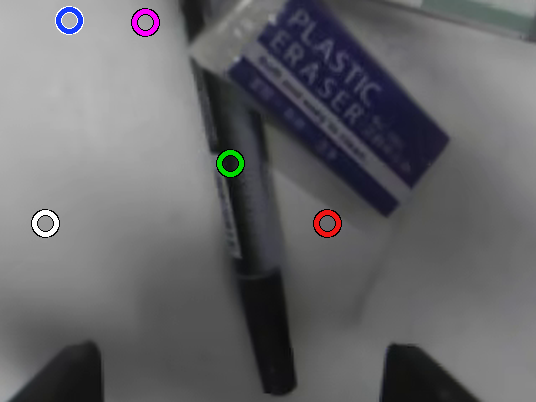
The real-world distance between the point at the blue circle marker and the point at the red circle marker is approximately 6.4 cm.
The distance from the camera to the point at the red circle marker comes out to 14.4 cm.
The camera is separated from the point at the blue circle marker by 12.8 cm.
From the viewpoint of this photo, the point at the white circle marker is 13.7 cm away.
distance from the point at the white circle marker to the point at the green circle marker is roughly 3.9 cm
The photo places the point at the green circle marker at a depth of 13.0 cm.
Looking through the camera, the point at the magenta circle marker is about 13.0 cm away.
